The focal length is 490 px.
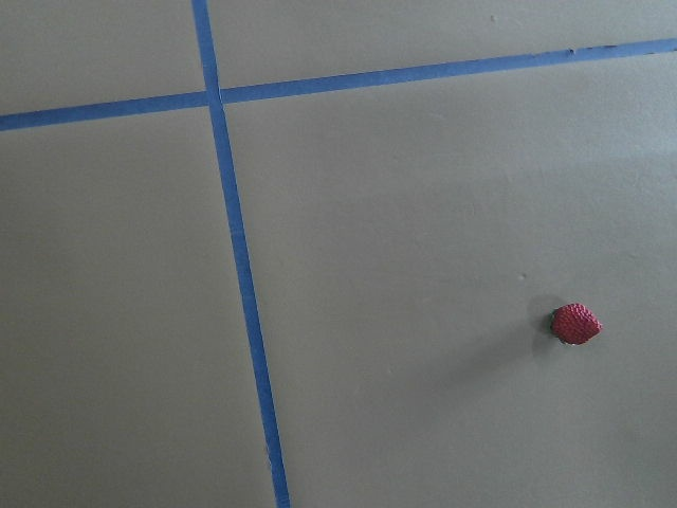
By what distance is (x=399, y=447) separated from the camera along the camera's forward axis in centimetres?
36.5

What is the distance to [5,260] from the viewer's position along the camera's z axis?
12.60 inches

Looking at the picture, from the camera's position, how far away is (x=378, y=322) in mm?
357

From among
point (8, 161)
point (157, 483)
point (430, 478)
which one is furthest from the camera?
point (430, 478)

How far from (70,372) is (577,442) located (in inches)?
14.82

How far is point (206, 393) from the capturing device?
343mm

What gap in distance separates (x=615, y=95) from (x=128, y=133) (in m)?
0.353

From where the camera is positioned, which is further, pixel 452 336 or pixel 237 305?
pixel 452 336

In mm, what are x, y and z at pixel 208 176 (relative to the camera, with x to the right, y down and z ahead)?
(-88, -55, 334)

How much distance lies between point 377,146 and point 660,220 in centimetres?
23.1

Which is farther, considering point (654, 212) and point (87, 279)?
point (654, 212)

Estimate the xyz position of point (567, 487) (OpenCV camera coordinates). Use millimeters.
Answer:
(179, 181, 385)

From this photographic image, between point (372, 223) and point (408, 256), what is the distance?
3.6 cm

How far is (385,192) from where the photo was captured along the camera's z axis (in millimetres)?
351

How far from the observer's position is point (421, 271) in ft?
1.177

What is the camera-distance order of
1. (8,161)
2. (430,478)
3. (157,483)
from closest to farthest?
1. (8,161)
2. (157,483)
3. (430,478)

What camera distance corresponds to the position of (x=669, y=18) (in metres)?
0.372

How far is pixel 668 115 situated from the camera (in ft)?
1.237

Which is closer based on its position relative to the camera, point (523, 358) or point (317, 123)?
point (317, 123)

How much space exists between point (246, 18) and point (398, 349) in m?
0.253

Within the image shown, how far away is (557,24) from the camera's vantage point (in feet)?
1.184

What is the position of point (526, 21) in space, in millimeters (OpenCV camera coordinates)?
(136, -171, 358)

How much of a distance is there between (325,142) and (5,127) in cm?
20.7
